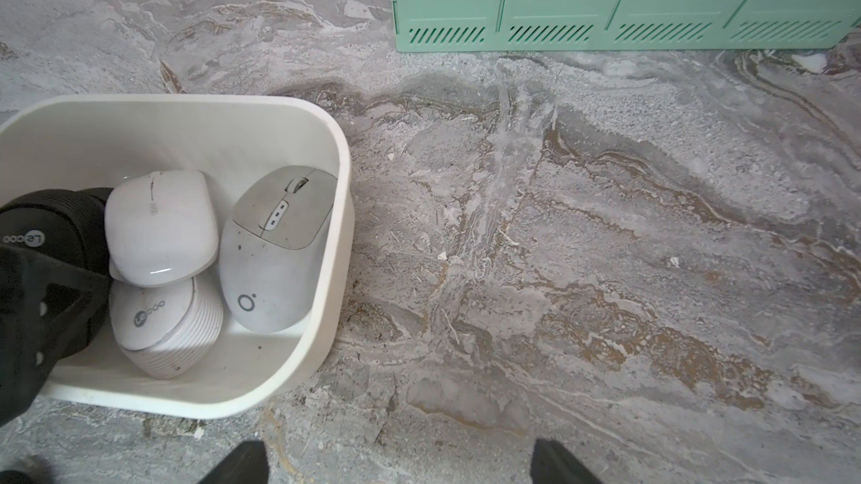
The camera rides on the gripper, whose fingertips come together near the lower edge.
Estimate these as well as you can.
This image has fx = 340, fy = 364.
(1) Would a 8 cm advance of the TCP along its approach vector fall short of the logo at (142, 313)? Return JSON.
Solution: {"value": true}
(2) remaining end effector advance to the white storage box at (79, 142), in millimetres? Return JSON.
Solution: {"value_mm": 187}
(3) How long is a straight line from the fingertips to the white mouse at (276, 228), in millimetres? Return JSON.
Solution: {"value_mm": 149}
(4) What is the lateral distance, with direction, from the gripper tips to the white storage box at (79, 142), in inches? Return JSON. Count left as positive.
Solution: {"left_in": 9.2}
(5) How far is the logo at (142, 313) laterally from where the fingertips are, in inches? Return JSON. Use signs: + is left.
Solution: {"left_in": 6.1}
